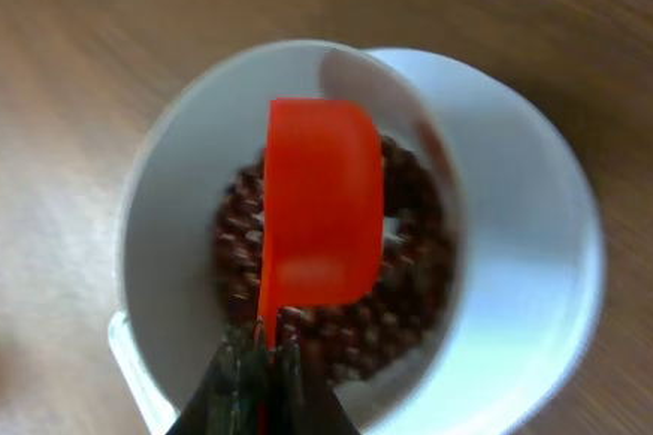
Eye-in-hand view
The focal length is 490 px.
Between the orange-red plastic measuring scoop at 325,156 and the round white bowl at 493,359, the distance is 9 cm.
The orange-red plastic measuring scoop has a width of 3 cm.
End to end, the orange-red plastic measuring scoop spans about 5 cm.
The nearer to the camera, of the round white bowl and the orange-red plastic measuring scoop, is the orange-red plastic measuring scoop.
